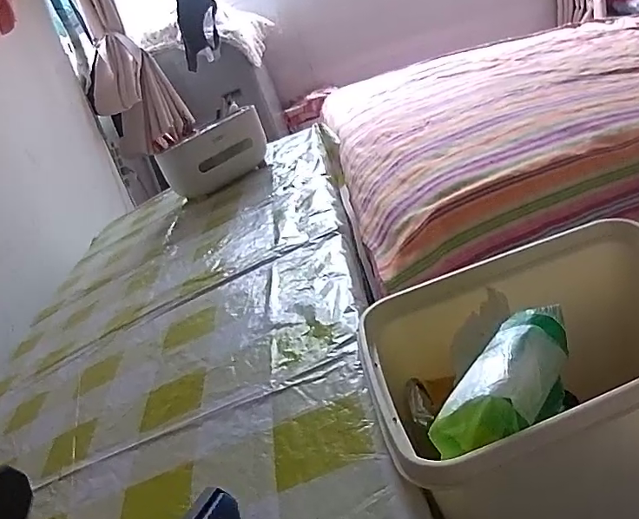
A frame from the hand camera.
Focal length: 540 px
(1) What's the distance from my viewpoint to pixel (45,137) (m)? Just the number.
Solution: 1.45
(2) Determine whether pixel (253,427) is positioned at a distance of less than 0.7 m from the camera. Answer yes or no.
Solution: yes
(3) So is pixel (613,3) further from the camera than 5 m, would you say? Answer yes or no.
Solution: no
